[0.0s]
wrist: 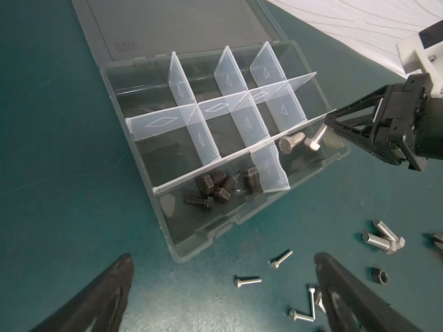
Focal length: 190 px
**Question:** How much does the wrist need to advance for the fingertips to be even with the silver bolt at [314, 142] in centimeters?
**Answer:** 19.5

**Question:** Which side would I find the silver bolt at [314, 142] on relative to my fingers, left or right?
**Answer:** right

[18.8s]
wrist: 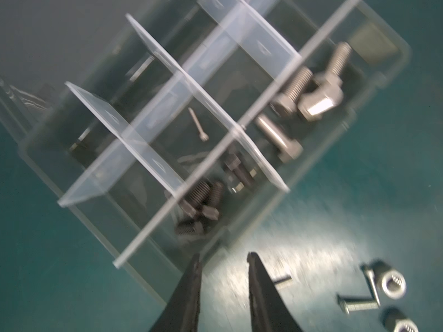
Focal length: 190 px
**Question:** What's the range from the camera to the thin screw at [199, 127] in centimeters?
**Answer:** 20.0

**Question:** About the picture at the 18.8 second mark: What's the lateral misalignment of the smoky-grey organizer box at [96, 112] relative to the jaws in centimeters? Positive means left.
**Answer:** 10.2

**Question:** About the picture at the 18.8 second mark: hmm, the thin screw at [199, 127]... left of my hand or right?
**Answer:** left

